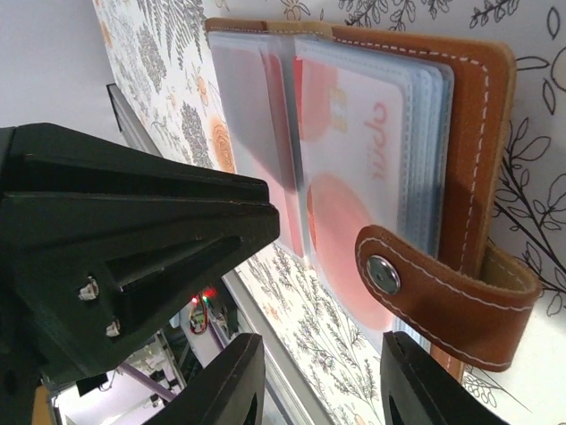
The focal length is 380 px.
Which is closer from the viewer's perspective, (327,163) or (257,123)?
(327,163)

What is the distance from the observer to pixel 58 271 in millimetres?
102

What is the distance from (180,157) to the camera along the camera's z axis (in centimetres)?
36.1

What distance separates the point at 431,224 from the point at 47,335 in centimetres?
11.0

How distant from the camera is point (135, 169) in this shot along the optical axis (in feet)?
0.41

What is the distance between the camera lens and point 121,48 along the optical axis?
0.42m

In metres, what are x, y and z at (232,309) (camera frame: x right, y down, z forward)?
(-0.045, 0.090, 0.362)

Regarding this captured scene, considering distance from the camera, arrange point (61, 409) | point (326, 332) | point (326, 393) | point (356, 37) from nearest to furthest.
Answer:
point (356, 37) < point (326, 332) < point (326, 393) < point (61, 409)

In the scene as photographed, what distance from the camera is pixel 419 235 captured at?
3.51 inches

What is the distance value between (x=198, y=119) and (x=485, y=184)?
0.23m

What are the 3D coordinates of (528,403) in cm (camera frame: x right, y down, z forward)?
(6.8, 5.3, 9.8)

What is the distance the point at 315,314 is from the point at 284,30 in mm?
143

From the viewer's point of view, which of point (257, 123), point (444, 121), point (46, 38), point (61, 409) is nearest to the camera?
point (444, 121)

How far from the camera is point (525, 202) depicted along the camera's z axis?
80 mm

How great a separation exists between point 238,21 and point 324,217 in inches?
3.50

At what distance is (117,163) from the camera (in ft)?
0.41

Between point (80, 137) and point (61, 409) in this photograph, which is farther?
point (61, 409)

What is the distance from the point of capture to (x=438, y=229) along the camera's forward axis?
8.8 centimetres

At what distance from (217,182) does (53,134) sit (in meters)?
0.05

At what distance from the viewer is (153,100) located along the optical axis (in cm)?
37.3

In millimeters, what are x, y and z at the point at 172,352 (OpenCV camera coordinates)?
(-912, 1167, 3271)

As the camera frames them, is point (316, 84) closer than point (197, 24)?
Yes

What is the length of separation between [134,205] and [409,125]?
3.05 inches
